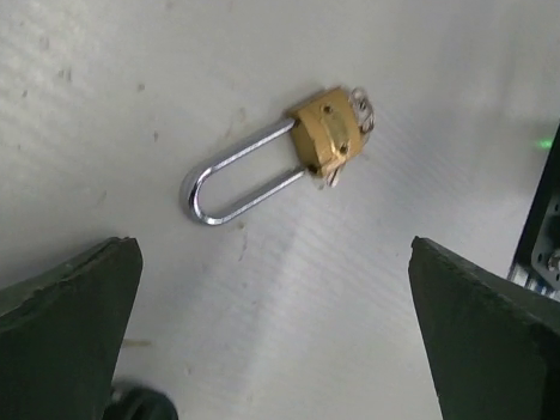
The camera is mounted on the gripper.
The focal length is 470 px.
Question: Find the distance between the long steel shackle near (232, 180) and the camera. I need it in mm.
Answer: roughly 174 mm

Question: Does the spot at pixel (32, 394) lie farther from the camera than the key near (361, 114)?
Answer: no

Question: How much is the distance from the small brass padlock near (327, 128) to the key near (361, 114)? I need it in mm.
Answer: roughly 28 mm

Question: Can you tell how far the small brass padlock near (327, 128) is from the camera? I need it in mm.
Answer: roughly 185 mm

